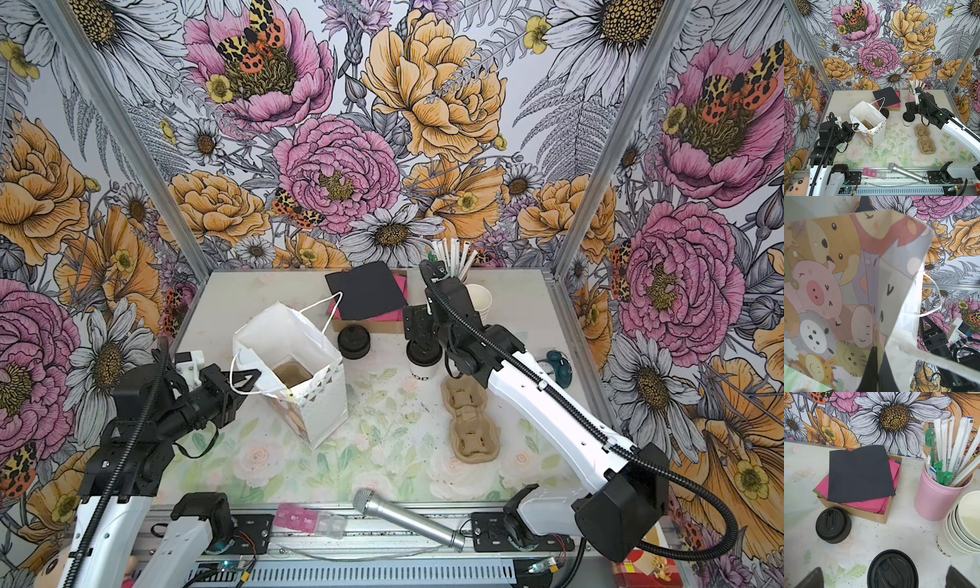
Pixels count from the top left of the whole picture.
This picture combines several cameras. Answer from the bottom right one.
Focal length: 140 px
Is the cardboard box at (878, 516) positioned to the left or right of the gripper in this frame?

Left

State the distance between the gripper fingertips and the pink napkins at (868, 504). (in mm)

297 mm

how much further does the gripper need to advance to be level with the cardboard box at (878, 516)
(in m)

0.239 m

